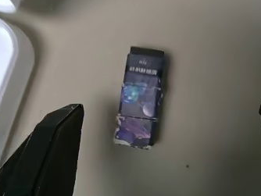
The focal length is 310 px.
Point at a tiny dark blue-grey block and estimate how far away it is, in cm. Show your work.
Location: (141, 98)
Opposite edges: (135, 147), (148, 48)
Apparent size = sqrt((148 - 135)**2 + (147 - 48)**2) = 100 px
True size ~ 4.3 cm
Depth = focal length * true size / apparent size = 310 * 4.3 / 100 = 13.3 cm
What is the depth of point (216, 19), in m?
0.14
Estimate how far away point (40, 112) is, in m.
0.14
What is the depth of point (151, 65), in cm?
13.2
